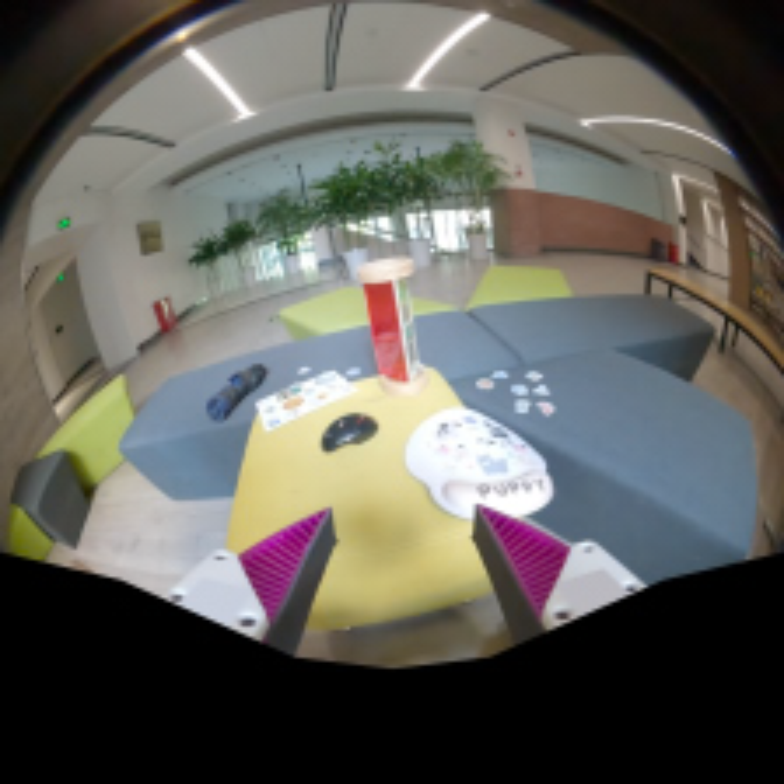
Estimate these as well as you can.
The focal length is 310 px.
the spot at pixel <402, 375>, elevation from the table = 4 cm
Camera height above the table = 34 cm
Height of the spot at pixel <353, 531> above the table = 0 cm
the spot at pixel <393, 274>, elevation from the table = 24 cm
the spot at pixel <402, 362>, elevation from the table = 7 cm
